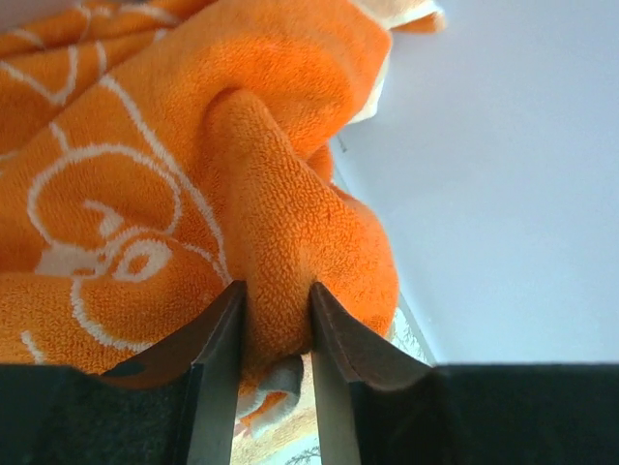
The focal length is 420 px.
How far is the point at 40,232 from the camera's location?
0.164 meters

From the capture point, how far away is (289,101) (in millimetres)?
188

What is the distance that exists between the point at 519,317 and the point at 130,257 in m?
0.335

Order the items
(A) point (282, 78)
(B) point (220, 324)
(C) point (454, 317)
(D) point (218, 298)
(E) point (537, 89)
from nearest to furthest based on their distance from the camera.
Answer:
(B) point (220, 324)
(D) point (218, 298)
(A) point (282, 78)
(E) point (537, 89)
(C) point (454, 317)

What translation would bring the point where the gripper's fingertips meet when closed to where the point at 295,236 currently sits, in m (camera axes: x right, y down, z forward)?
(0.007, -0.020, -0.009)

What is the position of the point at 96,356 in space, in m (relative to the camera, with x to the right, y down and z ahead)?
(-0.073, 0.042, 0.137)

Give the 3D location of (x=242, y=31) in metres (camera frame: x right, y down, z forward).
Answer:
(-0.030, -0.088, 0.181)

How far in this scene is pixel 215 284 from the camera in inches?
6.33

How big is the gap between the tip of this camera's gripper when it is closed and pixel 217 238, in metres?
0.041

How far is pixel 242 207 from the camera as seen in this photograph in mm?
150

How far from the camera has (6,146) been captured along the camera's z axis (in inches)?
6.89

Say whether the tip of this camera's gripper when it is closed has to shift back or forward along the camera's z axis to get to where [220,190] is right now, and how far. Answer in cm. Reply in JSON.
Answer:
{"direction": "forward", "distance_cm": 2.5}

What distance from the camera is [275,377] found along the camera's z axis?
12.8cm

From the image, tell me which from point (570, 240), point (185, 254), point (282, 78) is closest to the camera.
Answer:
point (185, 254)

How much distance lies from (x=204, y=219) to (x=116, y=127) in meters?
0.054

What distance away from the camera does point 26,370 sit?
0.032m

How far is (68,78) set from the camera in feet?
0.606

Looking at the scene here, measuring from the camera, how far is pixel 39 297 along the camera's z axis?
139mm

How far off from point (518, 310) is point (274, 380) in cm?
30.7

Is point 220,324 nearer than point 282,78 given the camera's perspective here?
Yes

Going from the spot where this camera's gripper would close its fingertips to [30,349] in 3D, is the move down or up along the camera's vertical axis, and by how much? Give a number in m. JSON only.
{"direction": "down", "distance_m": 0.018}

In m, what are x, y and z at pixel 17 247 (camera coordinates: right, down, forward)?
(-0.120, 0.006, 0.163)

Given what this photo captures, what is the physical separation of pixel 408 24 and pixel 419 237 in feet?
0.584

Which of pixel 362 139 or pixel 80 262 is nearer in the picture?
pixel 80 262

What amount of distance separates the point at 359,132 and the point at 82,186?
235 mm

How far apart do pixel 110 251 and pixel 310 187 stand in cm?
8.6

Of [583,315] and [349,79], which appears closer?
[349,79]
